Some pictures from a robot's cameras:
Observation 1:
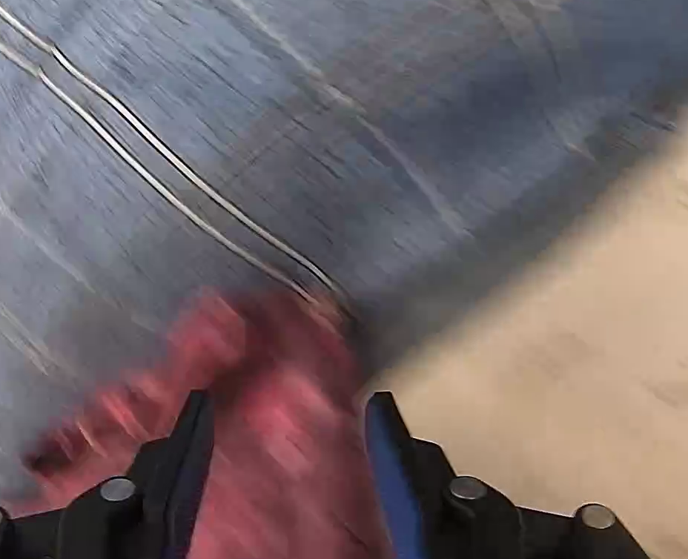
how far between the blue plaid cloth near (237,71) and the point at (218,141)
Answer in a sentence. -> The distance is about 3.2 cm.
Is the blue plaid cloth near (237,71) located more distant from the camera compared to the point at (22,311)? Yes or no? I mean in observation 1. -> No.
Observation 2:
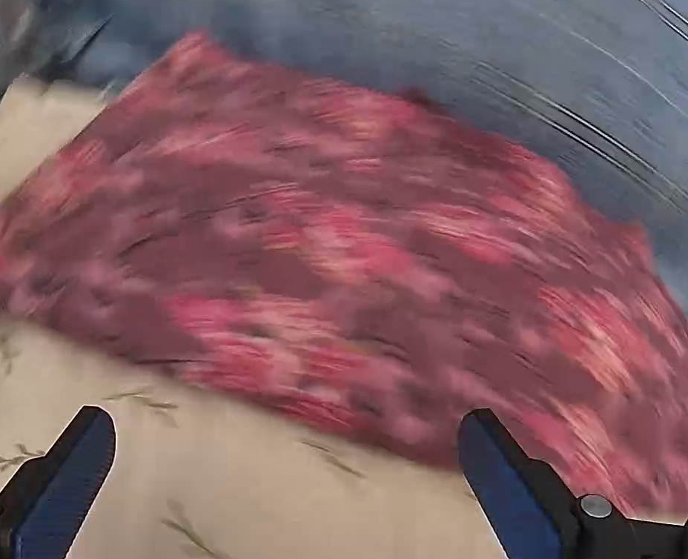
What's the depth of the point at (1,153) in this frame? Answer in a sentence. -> I'd say 20.1 cm.
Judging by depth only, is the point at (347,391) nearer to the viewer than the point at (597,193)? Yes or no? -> Yes.
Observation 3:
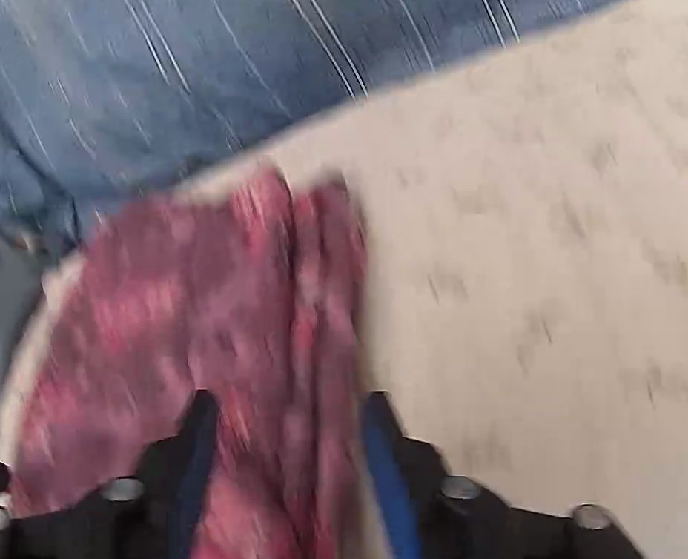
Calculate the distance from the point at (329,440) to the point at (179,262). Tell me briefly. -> 13.2 cm
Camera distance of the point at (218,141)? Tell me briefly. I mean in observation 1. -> Maybe 17.9 cm.
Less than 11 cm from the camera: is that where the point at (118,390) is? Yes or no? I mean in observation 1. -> No.
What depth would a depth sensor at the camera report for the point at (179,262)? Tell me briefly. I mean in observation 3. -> 24.0 cm.
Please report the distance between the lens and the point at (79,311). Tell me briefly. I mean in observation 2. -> About 15.6 cm.
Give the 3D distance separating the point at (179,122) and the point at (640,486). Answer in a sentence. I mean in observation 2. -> I get 32.6 cm.
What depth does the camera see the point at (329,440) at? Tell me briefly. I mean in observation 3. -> 17.0 cm from the camera.
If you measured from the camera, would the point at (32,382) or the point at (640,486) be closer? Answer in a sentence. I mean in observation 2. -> The point at (32,382) sits closer.
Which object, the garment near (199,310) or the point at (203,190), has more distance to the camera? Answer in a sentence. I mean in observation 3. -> I think the point at (203,190).
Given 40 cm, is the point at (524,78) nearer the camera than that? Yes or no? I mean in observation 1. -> Yes.
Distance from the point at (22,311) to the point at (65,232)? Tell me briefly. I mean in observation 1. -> approx 6.9 cm
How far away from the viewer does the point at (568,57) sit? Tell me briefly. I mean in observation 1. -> 16.8 cm or so.
